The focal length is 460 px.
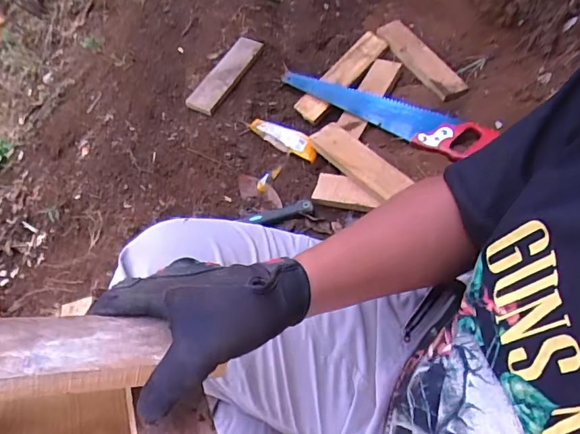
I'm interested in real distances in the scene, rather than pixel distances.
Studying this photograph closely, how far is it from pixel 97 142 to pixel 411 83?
70.2 centimetres

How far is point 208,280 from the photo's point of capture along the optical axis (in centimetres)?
34.9

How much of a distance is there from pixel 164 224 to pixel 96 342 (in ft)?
0.798

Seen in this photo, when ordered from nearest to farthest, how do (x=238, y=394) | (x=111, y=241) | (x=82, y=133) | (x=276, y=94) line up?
(x=238, y=394), (x=111, y=241), (x=276, y=94), (x=82, y=133)

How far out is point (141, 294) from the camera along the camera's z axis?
350mm

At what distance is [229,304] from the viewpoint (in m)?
0.340

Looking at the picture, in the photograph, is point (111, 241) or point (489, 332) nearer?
point (489, 332)

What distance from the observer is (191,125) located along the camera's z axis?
39.17 inches

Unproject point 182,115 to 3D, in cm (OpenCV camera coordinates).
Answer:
(-24.0, -22.7, 102.5)

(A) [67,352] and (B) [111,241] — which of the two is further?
(B) [111,241]

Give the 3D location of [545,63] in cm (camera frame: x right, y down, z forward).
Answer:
(47.0, -28.3, 84.4)

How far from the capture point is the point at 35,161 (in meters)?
1.315

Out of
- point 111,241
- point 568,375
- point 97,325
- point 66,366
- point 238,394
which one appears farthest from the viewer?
point 111,241

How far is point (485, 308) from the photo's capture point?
0.334 m

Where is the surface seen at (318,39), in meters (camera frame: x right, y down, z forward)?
(0.066, -0.415, 1.069)

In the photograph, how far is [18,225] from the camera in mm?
1151

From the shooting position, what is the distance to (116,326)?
1.143ft

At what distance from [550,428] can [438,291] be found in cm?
25.2

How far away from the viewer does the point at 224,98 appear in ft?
3.298

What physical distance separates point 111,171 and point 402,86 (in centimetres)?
62.2

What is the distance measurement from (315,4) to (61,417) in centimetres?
106.8

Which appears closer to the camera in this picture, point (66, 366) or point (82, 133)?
point (66, 366)

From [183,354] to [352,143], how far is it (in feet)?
2.085
